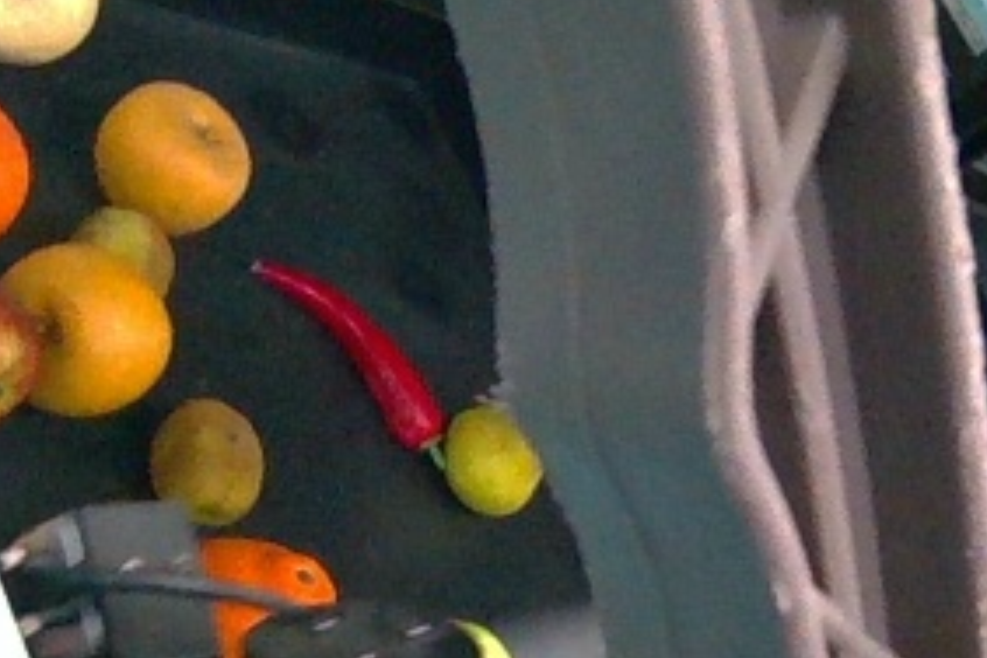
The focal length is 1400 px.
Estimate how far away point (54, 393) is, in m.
0.63
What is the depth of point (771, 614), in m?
0.06
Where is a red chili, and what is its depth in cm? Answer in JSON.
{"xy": [400, 393], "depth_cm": 88.0}
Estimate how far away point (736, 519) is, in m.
0.06
